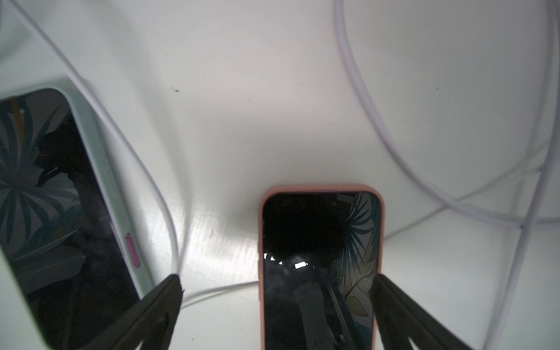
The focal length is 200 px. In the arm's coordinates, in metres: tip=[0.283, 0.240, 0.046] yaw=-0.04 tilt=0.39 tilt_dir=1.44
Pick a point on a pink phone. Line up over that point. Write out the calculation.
Pink phone: pixel (321, 257)
Where the gripper would land: (275, 256)
Gap right in the image ≈ 0.029 m
Gap up in the image ≈ -0.001 m
Image right, in the arm's axes = (cos(yaw), sin(yaw)) = (cos(-0.04), sin(-0.04)) = (0.999, -0.040)
Image up, in the arm's axes = (-sin(yaw), cos(yaw)) = (0.040, 0.999)
Move = gap right * image right + gap up * image up = 0.029 * (0.999, -0.040) + (-0.001) * (0.040, 0.999) = (0.029, -0.002) m
Goal = tip + move = (0.283, 0.240) + (0.029, -0.002) = (0.312, 0.238) m
Distance to move = sqrt(0.029^2 + (-0.002)^2) = 0.029 m
Lined up before moving (within 0.02 m)? 0.029 >= 0.02, so no
